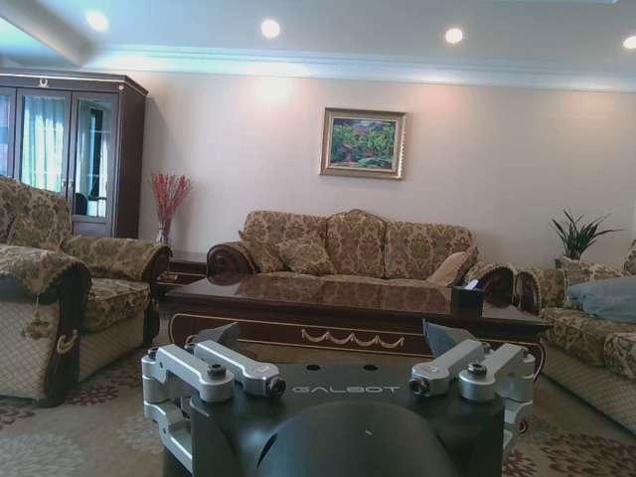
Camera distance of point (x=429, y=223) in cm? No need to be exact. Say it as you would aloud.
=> three hundred seventy-two centimetres
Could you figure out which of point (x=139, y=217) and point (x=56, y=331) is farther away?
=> point (x=139, y=217)
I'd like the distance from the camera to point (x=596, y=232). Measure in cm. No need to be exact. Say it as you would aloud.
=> three hundred sixty-one centimetres
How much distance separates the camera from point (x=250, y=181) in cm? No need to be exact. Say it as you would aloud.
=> three hundred eighty-two centimetres
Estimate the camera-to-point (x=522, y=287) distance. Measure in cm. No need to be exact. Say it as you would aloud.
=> two hundred sixty-seven centimetres
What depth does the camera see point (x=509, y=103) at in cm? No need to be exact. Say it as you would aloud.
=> three hundred sixty-five centimetres
